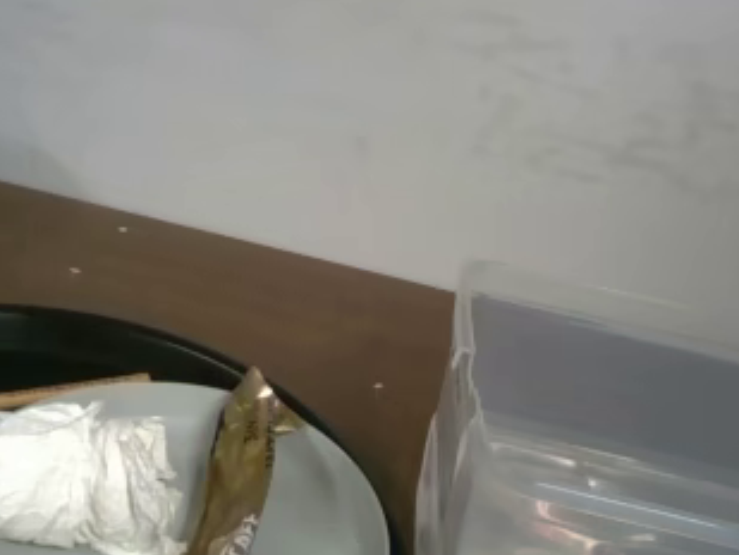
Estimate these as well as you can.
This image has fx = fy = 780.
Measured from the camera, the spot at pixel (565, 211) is 60.7 cm away.
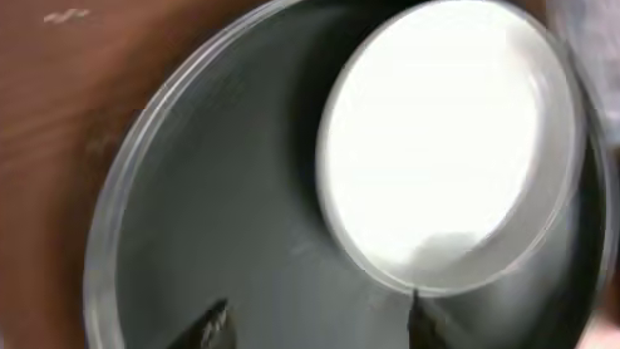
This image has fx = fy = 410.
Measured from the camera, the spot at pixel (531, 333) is 32.7 cm away.
